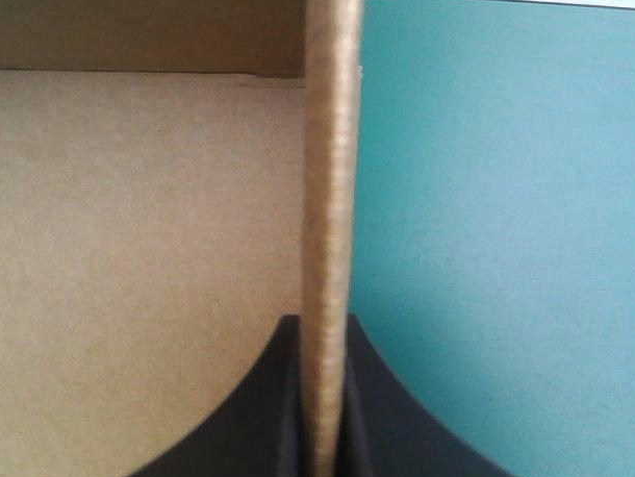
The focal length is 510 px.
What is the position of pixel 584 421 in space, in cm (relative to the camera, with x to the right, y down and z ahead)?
(16.5, 11.3, 32.7)

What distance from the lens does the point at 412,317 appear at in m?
0.37

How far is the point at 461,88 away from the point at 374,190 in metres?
0.11

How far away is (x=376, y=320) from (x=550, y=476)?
142 mm

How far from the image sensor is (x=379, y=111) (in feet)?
1.39

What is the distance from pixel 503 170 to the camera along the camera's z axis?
1.253 feet

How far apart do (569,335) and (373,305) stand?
13.0 centimetres

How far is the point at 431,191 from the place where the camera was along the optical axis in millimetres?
394

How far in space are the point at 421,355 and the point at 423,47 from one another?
0.823ft

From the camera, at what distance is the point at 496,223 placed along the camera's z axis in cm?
37.3

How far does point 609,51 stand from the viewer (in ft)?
1.26

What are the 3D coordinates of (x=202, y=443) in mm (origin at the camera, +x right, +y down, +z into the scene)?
(-15, 27, 71)

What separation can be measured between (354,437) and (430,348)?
0.30 m

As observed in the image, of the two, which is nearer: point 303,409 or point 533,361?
point 303,409

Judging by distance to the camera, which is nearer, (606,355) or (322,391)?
(322,391)

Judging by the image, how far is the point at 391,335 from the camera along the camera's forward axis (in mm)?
373

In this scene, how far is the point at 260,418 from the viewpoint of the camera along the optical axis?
3.05 inches

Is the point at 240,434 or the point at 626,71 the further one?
the point at 626,71

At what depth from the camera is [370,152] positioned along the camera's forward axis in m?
0.42

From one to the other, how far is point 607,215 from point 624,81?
0.10 metres

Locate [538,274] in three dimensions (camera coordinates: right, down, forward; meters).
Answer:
(0.151, 0.024, 0.357)
